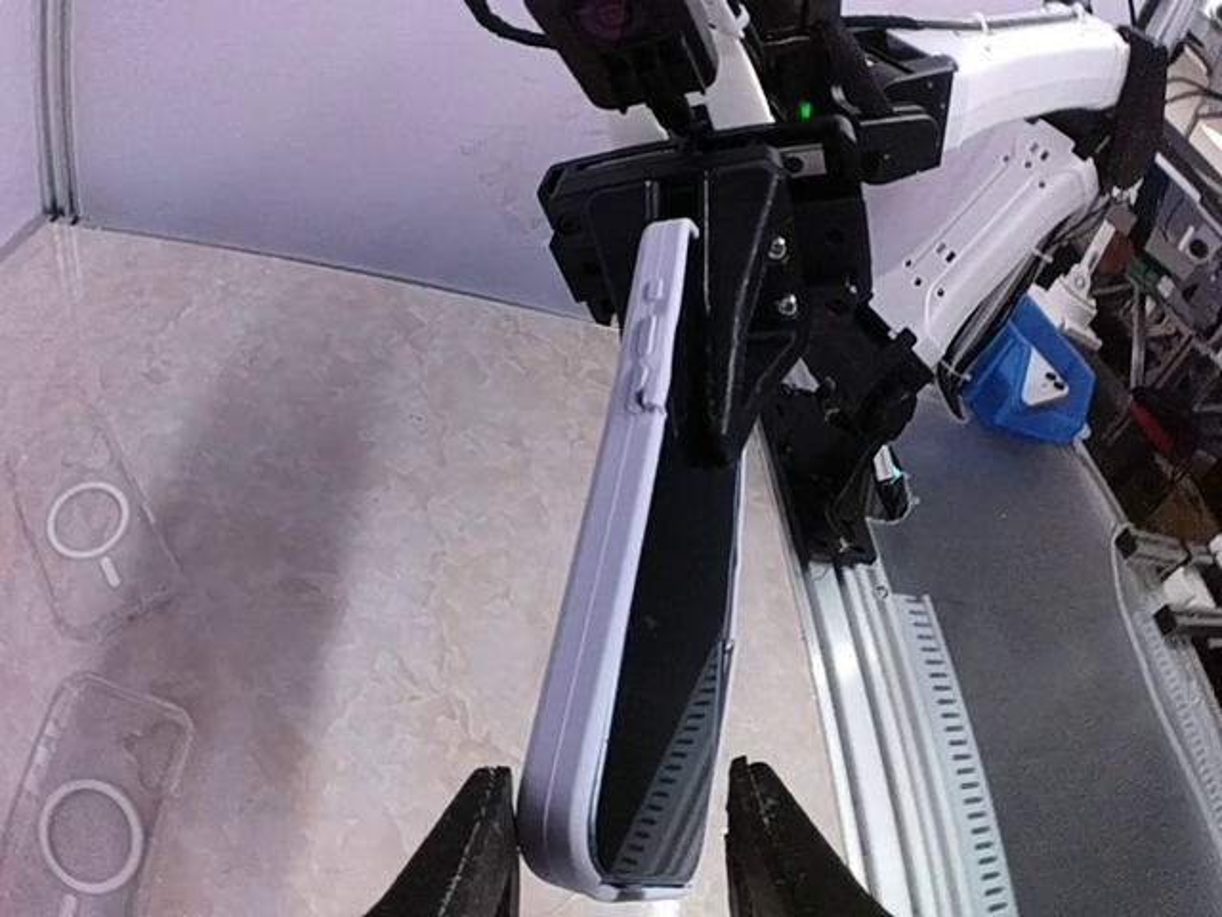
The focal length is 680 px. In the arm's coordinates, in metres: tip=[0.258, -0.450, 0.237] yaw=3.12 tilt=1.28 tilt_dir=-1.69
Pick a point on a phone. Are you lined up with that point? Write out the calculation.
Phone: at (613, 830)
Spot straight below the gripper: (616, 798)
Offset right in the picture ≈ 0.000 m
Offset up in the picture ≈ -0.004 m
Picture right, in the arm's axes = (cos(yaw), sin(yaw)) = (cos(3.12), sin(3.12)) = (-1.000, 0.022)
Picture up, in the arm's axes = (-sin(yaw), cos(yaw)) = (-0.022, -1.000)
Move = offset right * picture right + offset up * picture up = 0.000 * (-1.000, 0.022) + (-0.004) * (-0.022, -1.000) = (0.000, 0.004) m
Target = tip + move = (0.258, -0.450) + (0.000, 0.004) = (0.258, -0.446) m
Length of the move = sqrt(0.000^2 + 0.004^2) = 0.004 m
Lined up (within 0.02 m)? 0.004 < 0.02, so yes
